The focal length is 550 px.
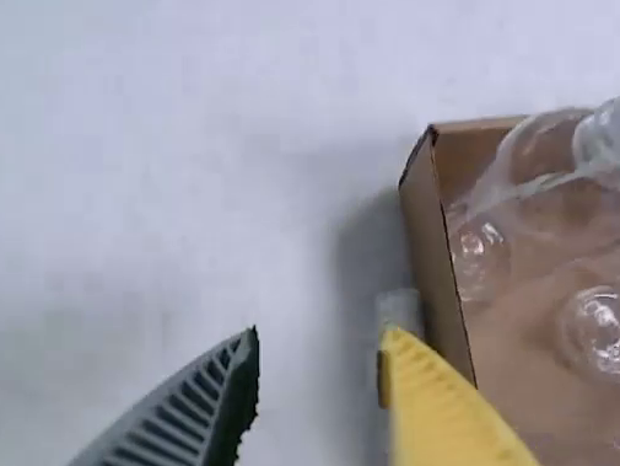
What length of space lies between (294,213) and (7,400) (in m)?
0.129

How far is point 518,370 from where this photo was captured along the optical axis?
215mm

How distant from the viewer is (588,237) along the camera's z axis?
0.767 ft

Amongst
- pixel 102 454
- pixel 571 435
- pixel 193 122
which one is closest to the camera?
pixel 102 454

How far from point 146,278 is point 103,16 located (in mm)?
131

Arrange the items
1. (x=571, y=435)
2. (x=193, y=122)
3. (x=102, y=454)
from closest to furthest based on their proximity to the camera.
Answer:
(x=102, y=454)
(x=571, y=435)
(x=193, y=122)

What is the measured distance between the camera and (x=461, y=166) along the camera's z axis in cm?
21.3

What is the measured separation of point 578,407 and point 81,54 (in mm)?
257

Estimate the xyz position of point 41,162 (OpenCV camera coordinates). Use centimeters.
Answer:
(-11.4, -3.0, 23.4)

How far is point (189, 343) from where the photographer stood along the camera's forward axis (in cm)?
21.4

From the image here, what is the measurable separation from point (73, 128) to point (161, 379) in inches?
4.55

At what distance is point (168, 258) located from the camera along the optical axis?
0.734 ft

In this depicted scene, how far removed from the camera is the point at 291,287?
0.224m

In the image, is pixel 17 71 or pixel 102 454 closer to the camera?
pixel 102 454

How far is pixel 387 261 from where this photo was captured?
0.230 meters

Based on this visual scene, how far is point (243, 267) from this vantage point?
0.225 meters

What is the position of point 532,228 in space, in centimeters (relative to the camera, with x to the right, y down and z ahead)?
(9.3, -0.2, 23.3)

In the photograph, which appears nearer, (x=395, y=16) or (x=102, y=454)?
(x=102, y=454)

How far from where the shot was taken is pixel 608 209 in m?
0.239

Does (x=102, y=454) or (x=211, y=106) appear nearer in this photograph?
(x=102, y=454)

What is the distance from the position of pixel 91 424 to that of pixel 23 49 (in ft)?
0.554

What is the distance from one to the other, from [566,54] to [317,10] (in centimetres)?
12.4

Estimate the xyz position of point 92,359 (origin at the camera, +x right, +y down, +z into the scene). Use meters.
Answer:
(-0.082, 0.048, 0.209)
